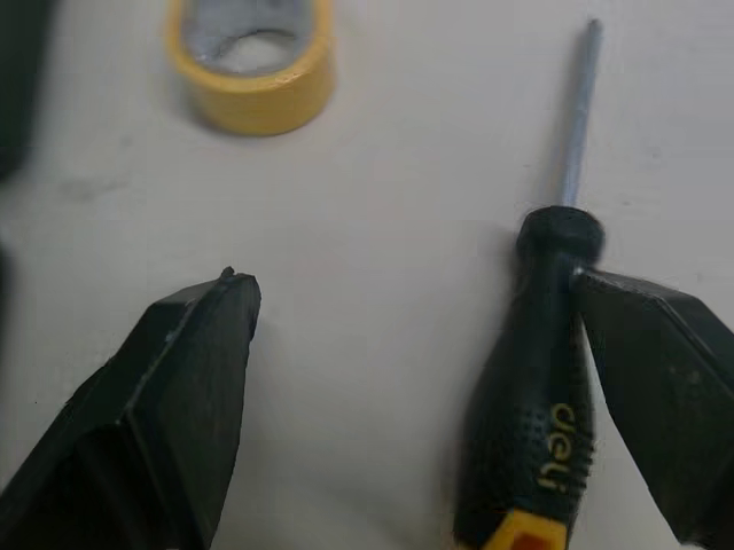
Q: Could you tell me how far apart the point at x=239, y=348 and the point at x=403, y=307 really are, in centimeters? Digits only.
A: 4.6
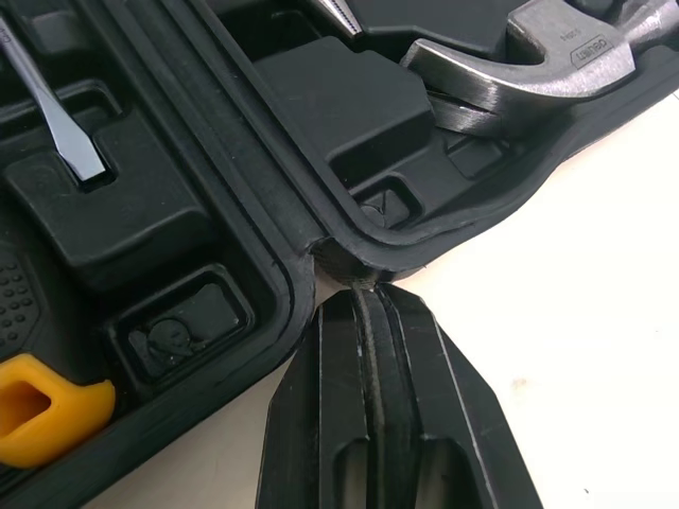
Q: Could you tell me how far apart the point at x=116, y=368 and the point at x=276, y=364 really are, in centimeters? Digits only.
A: 3.9
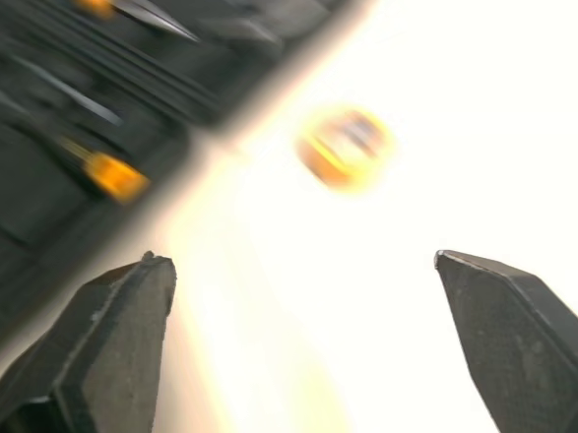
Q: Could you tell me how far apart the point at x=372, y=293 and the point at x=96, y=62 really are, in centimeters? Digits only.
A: 21.7
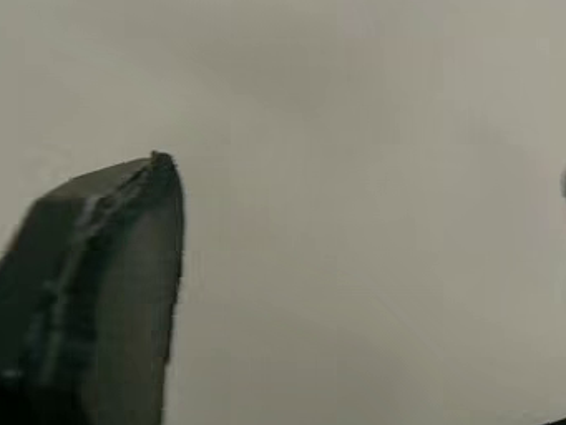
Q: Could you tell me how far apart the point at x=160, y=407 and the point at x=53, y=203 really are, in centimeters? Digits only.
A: 2.8
